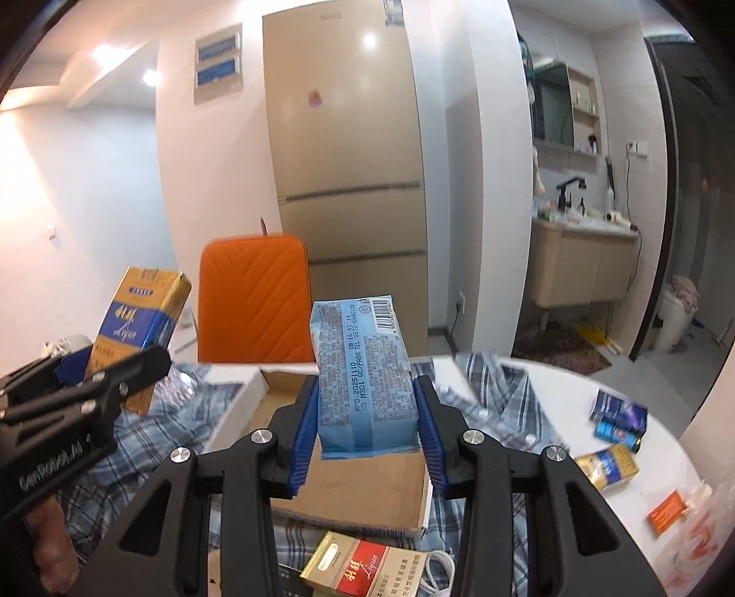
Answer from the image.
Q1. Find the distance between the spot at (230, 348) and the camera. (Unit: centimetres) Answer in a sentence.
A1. It's 68.1 cm away.

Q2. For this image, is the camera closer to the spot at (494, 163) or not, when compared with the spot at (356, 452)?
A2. No.

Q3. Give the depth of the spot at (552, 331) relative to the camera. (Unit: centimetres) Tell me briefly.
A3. Close to 166.4 cm.

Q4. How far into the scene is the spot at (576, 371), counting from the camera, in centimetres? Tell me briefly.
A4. Depth: 129.1 cm.

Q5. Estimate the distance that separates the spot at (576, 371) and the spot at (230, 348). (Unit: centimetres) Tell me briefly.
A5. approx 172.0 cm

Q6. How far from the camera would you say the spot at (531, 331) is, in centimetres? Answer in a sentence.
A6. I'd estimate 166.2 cm.

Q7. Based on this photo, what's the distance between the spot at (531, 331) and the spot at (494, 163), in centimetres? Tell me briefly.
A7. Looks like 120.1 cm.

